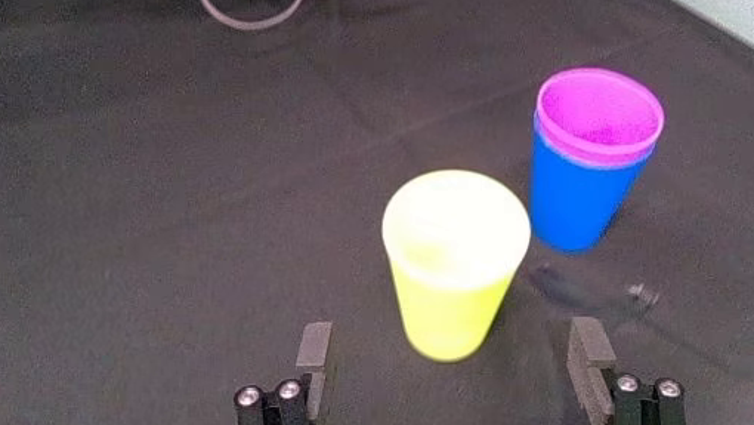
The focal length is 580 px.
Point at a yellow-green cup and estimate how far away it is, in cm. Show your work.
Pixel: (457, 230)
Edge pixels: (407, 333), (481, 176)
Apparent size = √((481 - 407)² + (333 - 176)²) = 174 px
Actual size ≈ 8.7 cm
Distance from the camera = focal length × actual size / apparent size = 580 × 8.7 / 174 = 29.0 cm
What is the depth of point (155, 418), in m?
0.27
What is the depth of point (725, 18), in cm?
82.1
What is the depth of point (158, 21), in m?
0.52
